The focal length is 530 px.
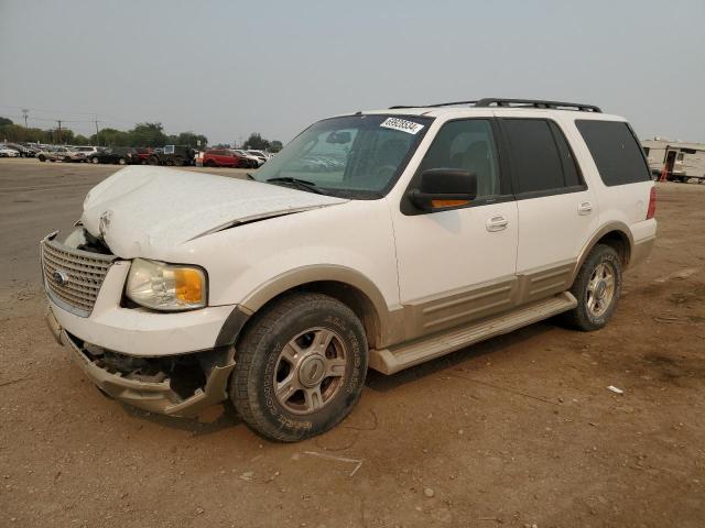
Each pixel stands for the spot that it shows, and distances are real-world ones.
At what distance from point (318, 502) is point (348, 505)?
141mm

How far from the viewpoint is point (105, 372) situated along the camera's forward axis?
8.55ft

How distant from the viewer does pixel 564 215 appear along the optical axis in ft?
13.5

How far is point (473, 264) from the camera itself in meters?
3.47

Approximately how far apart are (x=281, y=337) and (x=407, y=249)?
0.92 meters

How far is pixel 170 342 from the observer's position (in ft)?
7.90

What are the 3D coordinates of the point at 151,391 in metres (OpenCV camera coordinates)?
(-0.96, 0.61, 2.52)

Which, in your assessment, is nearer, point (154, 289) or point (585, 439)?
point (154, 289)

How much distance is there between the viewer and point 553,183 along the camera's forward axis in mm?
4090

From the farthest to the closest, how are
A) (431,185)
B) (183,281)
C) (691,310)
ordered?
(691,310)
(431,185)
(183,281)

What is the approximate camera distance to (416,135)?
3340mm

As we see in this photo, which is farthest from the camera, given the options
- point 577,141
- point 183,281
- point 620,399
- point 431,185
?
point 577,141

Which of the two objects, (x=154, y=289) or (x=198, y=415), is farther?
(x=198, y=415)

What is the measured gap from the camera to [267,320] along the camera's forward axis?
270 cm

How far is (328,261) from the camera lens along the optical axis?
2811 millimetres

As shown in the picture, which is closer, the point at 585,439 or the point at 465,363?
the point at 585,439

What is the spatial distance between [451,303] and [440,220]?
0.55 metres

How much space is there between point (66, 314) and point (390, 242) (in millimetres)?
1780

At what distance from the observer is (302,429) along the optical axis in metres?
2.89

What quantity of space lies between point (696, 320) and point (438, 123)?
360 centimetres

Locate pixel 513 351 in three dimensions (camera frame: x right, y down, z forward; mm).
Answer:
(1323, 718, 4328)

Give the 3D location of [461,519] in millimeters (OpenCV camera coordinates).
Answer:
(486, 1148, 2365)

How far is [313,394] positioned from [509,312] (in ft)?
5.80
